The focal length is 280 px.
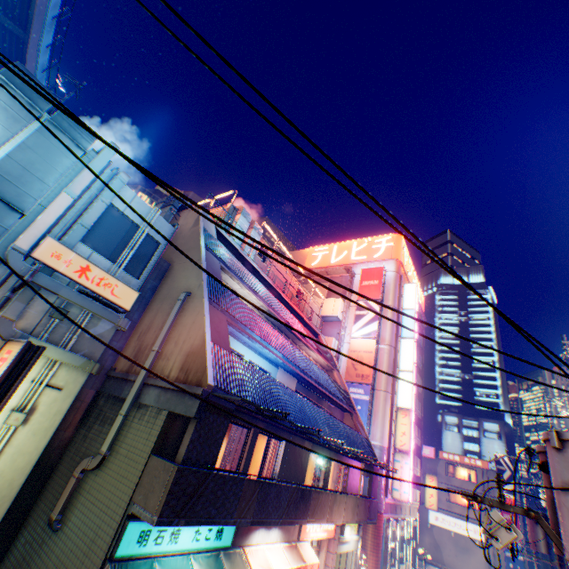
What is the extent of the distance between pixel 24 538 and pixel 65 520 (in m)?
1.80

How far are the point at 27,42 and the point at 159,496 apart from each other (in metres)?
28.0

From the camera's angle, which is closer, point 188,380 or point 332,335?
point 188,380

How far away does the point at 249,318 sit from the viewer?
13.6m

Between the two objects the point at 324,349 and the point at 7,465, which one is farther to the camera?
the point at 324,349

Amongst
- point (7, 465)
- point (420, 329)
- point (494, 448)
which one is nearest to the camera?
point (7, 465)

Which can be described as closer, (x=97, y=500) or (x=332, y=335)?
(x=97, y=500)

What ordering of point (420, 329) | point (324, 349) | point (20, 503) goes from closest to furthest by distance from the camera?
1. point (20, 503)
2. point (324, 349)
3. point (420, 329)

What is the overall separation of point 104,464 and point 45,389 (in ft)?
9.47

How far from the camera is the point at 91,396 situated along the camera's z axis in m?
10.4

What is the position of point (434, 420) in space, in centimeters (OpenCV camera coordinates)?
(3554, 3217, 6750)

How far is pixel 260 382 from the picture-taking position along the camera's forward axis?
11.0m

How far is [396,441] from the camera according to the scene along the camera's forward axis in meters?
24.8

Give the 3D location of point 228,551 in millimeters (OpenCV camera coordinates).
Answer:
(-1867, 8833, 9406)

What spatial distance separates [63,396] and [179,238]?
901 centimetres

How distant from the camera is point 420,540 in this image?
3747cm

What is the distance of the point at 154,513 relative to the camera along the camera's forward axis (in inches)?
263

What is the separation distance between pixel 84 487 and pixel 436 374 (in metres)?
80.1

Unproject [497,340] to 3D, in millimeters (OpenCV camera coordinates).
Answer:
(52391, 13891, 70000)

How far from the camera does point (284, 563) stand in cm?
1111

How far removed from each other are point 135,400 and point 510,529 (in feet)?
31.6

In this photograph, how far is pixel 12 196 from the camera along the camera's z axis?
22.1 feet

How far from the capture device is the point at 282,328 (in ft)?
65.4
